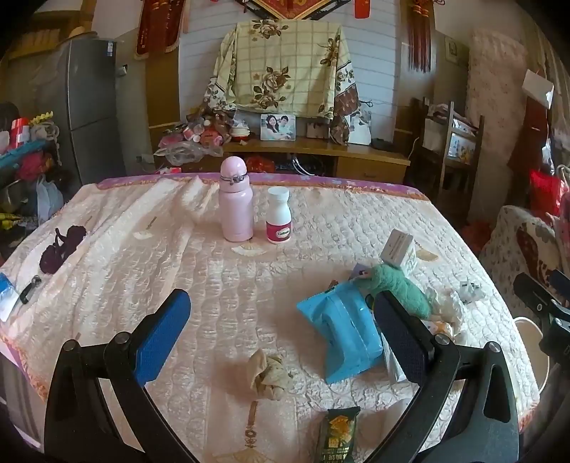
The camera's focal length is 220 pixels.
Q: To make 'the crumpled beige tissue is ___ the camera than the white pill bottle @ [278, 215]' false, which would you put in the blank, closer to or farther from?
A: farther from
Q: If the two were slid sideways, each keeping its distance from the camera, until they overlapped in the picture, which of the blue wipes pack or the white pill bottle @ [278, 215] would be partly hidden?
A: the white pill bottle
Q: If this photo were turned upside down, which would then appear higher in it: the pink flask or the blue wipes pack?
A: the blue wipes pack
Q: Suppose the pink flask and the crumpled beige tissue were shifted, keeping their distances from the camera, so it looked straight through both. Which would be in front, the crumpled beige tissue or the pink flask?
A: the crumpled beige tissue
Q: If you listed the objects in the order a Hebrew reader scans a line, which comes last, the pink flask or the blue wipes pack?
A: the pink flask
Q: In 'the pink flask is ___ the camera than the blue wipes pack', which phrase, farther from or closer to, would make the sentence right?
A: farther from
